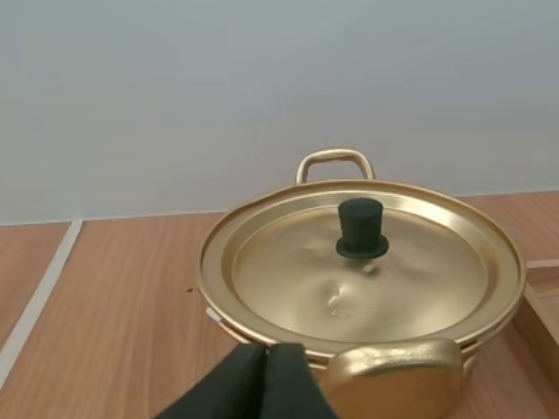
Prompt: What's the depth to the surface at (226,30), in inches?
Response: Roughly 17.0 in from the viewpoint.

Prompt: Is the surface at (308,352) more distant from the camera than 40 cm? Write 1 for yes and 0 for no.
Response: 0

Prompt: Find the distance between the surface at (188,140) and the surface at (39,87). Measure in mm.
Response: About 119 mm apart.

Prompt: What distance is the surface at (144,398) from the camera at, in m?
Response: That's 0.318 m.

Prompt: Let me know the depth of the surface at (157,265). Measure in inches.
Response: 17.5 in.

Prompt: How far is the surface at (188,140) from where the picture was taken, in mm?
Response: The surface at (188,140) sits about 473 mm away.

